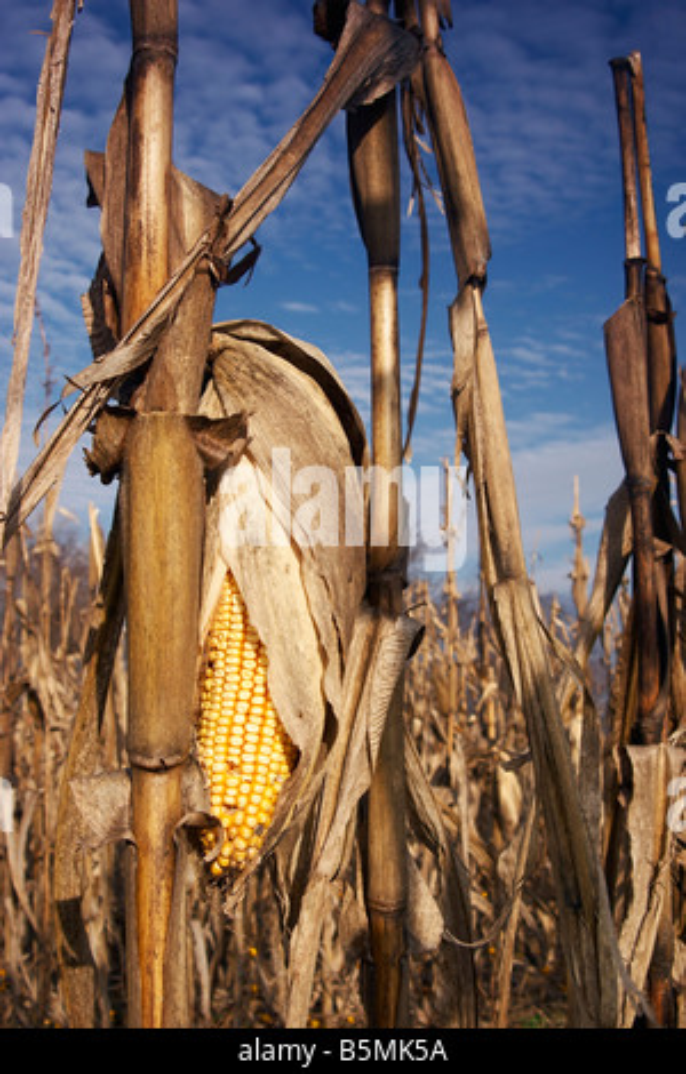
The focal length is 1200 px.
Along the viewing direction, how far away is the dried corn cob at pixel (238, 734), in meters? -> 0.507
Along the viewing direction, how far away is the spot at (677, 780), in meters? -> 0.658
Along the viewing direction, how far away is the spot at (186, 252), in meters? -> 0.500
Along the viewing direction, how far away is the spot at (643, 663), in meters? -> 0.670
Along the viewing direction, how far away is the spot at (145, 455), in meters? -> 0.461
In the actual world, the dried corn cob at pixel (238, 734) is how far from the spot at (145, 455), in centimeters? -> 12.8
